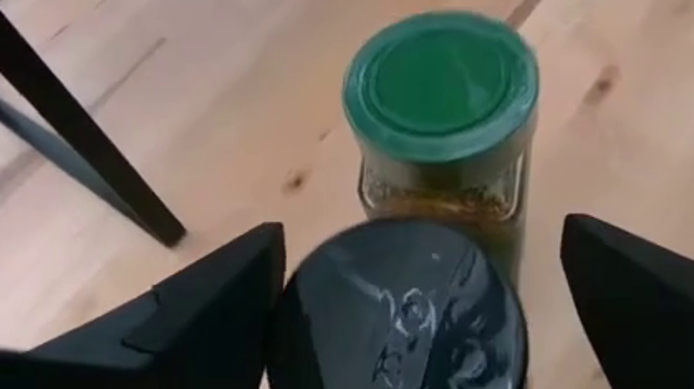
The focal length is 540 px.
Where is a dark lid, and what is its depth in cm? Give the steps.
Pixel: (398, 338)
Opposite edges: (275, 331), (525, 331)
Size in pixels = 525 - 275 = 250 px
Physical size ≈ 4.1 cm
Depth = focal length · physical size / size in pixels = 540 · 4.1 / 250 = 8.9 cm
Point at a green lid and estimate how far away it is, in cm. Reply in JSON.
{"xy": [443, 115], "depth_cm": 11.5}
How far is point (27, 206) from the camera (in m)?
0.268
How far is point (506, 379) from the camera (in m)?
0.081
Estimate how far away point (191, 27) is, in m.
0.319
